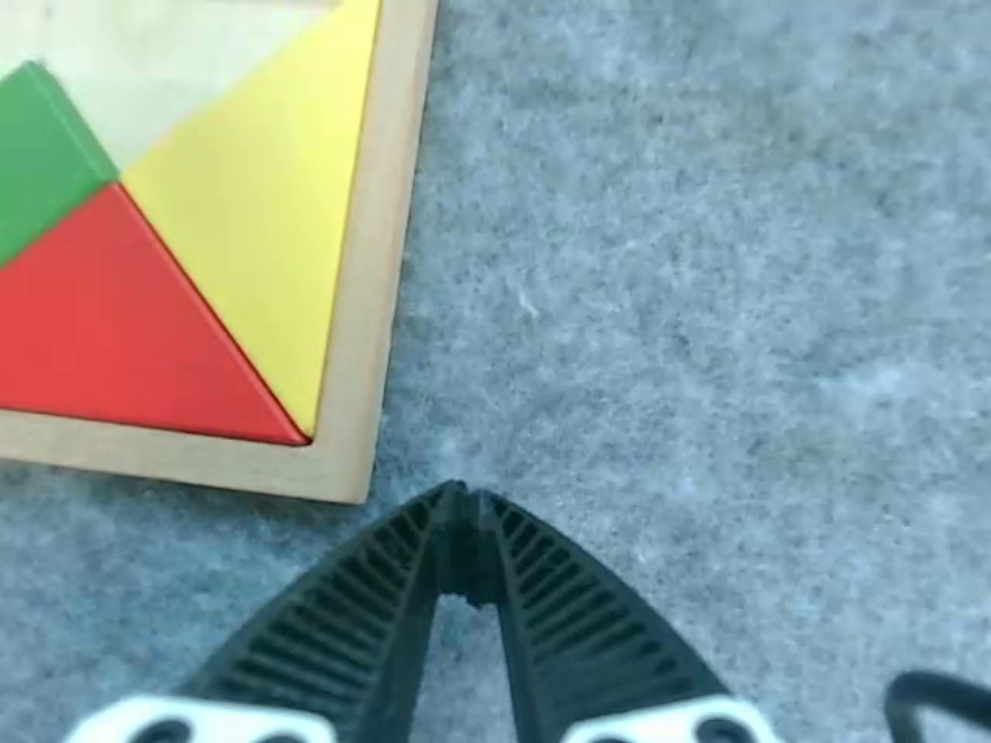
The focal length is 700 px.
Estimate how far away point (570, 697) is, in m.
0.079
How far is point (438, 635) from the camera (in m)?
0.133
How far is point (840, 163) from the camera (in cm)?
13.9
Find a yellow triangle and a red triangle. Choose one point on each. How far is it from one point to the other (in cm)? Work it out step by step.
Yellow triangle: at (242, 189), depth ≈ 13.9 cm
Red triangle: at (112, 339), depth ≈ 13.7 cm
Difference across the image ≈ 3.9 cm
Depth difference = 13.9 - 13.7 = 0.2 cm
Straight-line distance = √(difference across the image² + depth difference²) = √(3.9² + 0.2²) = 3.9 cm
